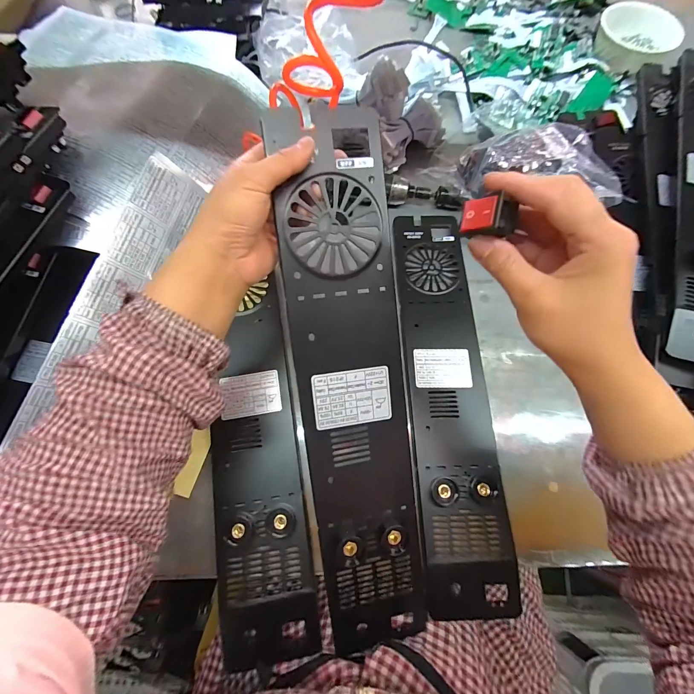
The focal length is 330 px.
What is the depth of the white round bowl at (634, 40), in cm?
61.4
